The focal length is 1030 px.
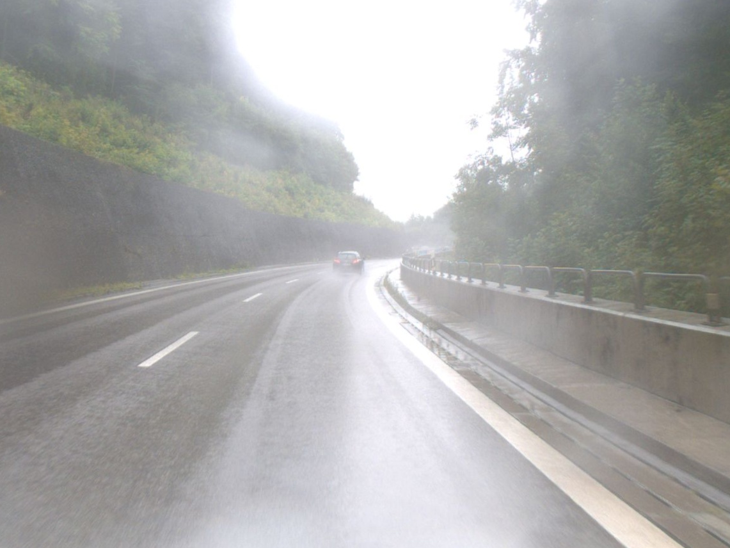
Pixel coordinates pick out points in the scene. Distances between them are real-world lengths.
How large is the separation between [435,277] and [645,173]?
690cm

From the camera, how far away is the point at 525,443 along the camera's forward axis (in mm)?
8476

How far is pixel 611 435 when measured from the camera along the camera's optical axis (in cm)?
875

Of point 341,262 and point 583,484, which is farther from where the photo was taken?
point 341,262

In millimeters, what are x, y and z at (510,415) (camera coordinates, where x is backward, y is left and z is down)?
(-9938, -1379, 1280)

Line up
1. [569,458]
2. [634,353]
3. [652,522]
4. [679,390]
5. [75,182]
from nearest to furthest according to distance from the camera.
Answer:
[652,522]
[569,458]
[679,390]
[634,353]
[75,182]

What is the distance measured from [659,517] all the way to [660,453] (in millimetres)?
1843

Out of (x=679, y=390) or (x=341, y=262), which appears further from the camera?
(x=341, y=262)

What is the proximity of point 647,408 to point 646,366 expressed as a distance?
0.39 metres

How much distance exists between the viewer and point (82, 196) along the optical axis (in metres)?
36.9

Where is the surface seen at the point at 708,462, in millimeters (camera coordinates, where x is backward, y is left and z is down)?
(-7076, -2296, 1198)

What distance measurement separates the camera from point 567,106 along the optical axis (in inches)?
1818

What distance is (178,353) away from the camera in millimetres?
15757

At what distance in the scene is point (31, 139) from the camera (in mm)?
32878

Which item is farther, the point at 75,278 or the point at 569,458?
the point at 75,278

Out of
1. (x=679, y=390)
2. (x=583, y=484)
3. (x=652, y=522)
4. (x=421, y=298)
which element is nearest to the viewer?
(x=652, y=522)

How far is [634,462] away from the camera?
7.82 meters

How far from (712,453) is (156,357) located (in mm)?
9233

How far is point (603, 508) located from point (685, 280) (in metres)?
13.8

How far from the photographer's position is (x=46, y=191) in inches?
1285

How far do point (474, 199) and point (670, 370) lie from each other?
135 feet

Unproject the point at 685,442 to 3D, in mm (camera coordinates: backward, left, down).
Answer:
(-7748, -2349, 1177)

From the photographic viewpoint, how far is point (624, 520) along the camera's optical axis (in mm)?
6165
